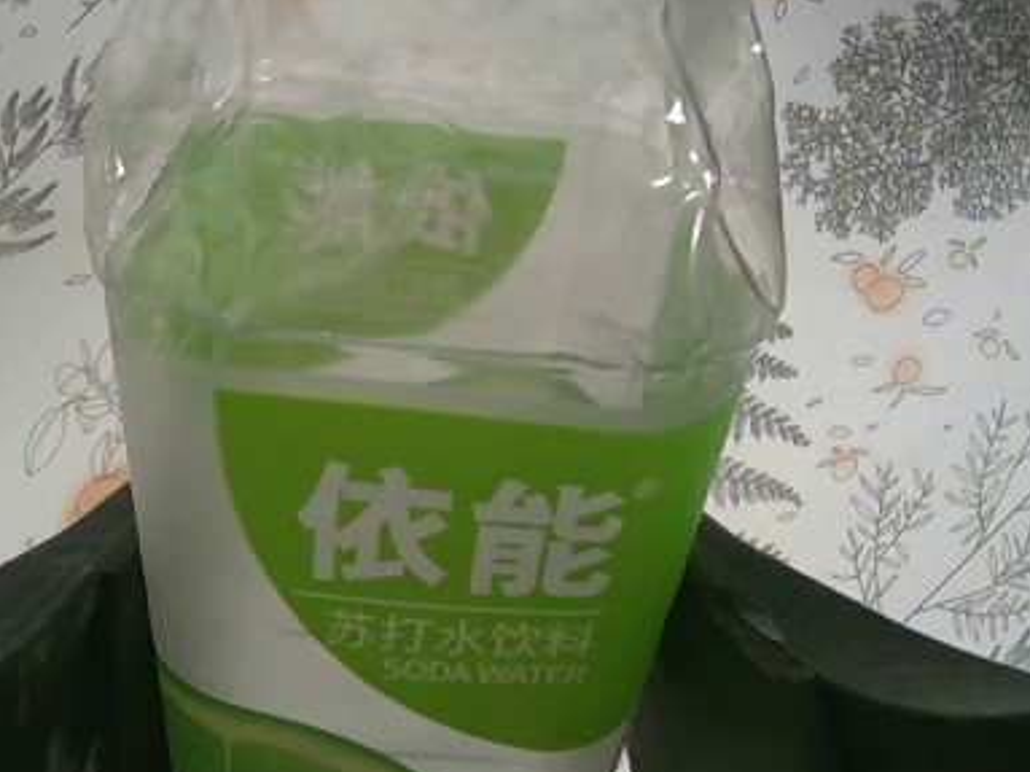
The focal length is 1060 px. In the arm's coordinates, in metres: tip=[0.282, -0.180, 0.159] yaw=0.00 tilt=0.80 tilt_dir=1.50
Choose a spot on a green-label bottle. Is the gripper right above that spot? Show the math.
Green-label bottle: at (434, 367)
Going straight down, the gripper lands at: (404, 473)
Offset right in the picture ≈ -0.002 m
Offset up in the picture ≈ 0.022 m
Picture right, in the arm's axes = (cos(yaw), sin(yaw)) = (cos(0.00), sin(0.00)) = (1.000, 0.000)
Picture up, in the arm's axes = (-sin(yaw), cos(yaw)) = (0.000, 1.000)
Move = offset right * picture right + offset up * picture up = -0.002 * (1.000, 0.000) + 0.022 * (0.000, 1.000) = (-0.002, 0.022) m
Goal = tip + move = (0.282, -0.180) + (-0.002, 0.022) = (0.280, -0.158) m
Length of the move = sqrt((-0.002)^2 + 0.022^2) = 0.022 m
Lined up (within 0.02 m)? 0.022 >= 0.02, so no
